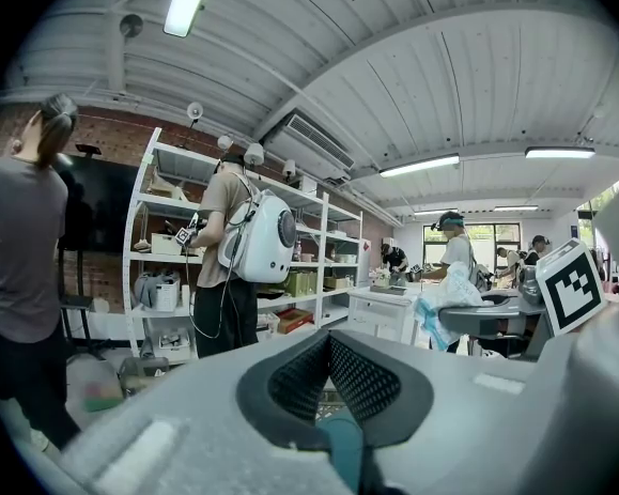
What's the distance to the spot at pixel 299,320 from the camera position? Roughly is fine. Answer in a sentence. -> From where the picture was taken, the spot at pixel 299,320 is about 1.9 m away.
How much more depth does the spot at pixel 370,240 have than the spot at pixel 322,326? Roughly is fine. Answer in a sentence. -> Compared with the spot at pixel 322,326, the spot at pixel 370,240 is farther from the lens by 2.0 m.
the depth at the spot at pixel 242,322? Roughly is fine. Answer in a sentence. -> The distance from the camera to the spot at pixel 242,322 is 0.8 m.
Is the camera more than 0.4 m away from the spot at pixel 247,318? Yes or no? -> Yes.
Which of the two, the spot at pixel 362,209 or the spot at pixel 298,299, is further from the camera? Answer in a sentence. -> Seen from the camera, of the spot at pixel 362,209 and the spot at pixel 298,299 the further one is the spot at pixel 362,209.
